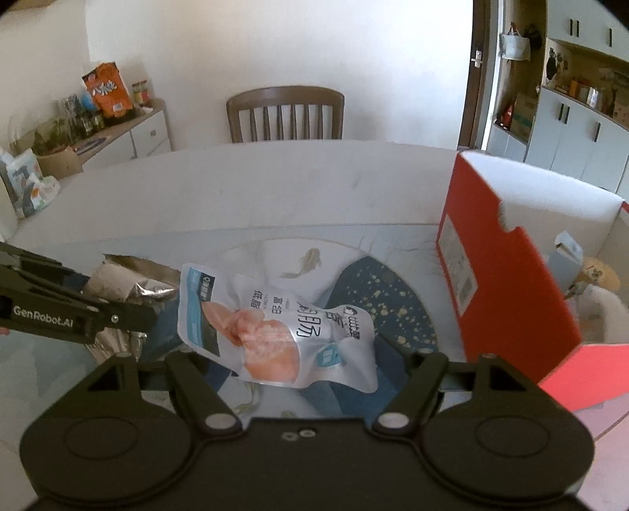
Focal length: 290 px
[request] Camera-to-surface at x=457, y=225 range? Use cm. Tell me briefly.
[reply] It's 24 cm away.
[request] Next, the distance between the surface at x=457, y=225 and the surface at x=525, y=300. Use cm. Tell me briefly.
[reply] The distance is about 12 cm.
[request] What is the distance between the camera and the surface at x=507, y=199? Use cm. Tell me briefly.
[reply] 25 cm.
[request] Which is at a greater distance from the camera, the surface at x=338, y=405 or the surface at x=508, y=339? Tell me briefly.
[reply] The surface at x=338, y=405 is more distant.
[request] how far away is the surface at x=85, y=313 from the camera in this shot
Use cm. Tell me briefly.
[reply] Depth: 11 cm.
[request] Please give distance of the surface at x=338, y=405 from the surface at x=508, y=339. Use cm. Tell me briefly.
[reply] Best guess: 12 cm.
